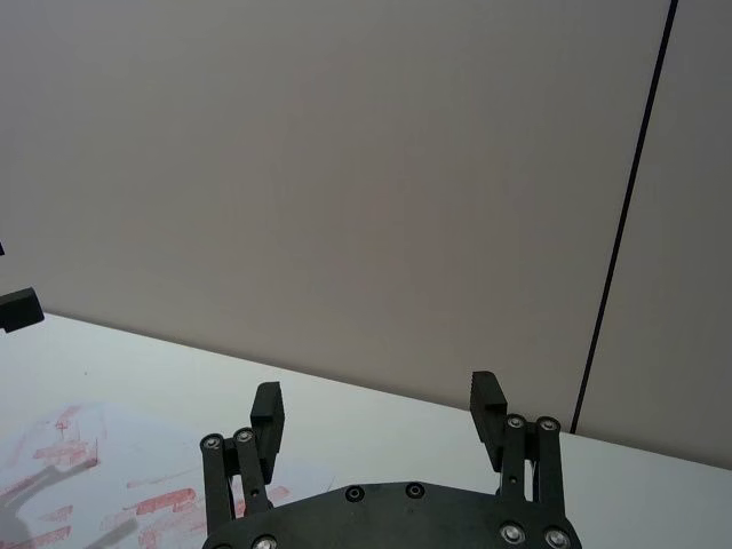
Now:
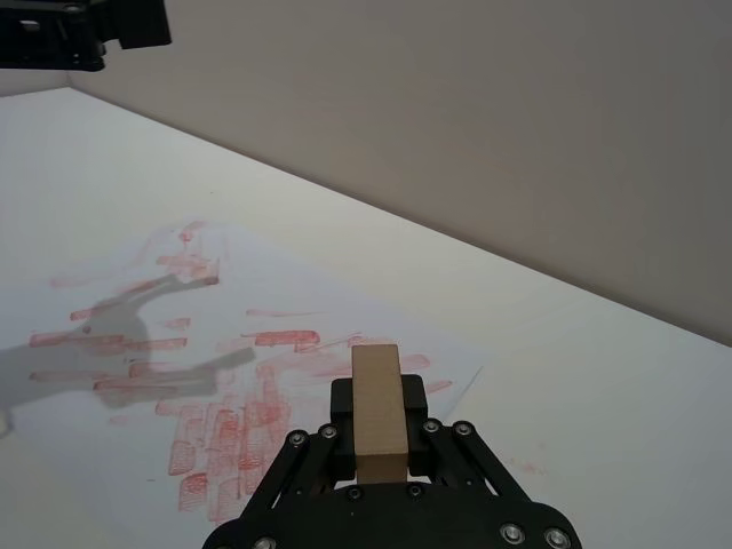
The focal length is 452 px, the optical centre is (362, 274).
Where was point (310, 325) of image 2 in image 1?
[186, 483]
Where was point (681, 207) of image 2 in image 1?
[445, 331]
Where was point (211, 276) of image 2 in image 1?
[90, 458]
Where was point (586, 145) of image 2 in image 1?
[376, 297]
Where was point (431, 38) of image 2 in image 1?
[255, 233]
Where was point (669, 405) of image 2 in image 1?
[465, 479]
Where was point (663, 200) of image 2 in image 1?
[434, 328]
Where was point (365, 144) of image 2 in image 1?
[220, 310]
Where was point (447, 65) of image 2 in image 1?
[270, 251]
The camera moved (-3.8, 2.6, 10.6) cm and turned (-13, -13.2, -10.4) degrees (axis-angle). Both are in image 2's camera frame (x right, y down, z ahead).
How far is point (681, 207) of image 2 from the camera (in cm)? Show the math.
Match in image 1: (445, 331)
Lens distortion: small
Without the rotation = (445, 331) rotated by (13, 13.2, 10.4) degrees = (555, 253)
Parallax in x = 555 - 681 = -126 px
Pixels from centre = 555 - 362 = 193 px
Depth = (focal length × move right - pixels from centre × move ahead) / parallax = (452 × (-3.8) - 193 × 10.6) / (-126) = (-1717.6 - 2045.8) / (-126) = -3763.4 / (-126) = 29.9 cm
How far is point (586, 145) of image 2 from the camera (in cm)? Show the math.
Match in image 1: (376, 297)
Lens distortion: small
Without the rotation = (376, 297) rotated by (13, 13.2, 10.4) degrees = (489, 205)
Parallax in x = 489 - 586 = -97 px
Pixels from centre = 489 - 362 = 127 px
Depth = (focal length × move right - pixels from centre × move ahead) / parallax = (452 × (-3.8) - 127 × 10.6) / (-97) = (-1717.6 - 1346.2) / (-97) = -3063.8 / (-97) = 31.6 cm
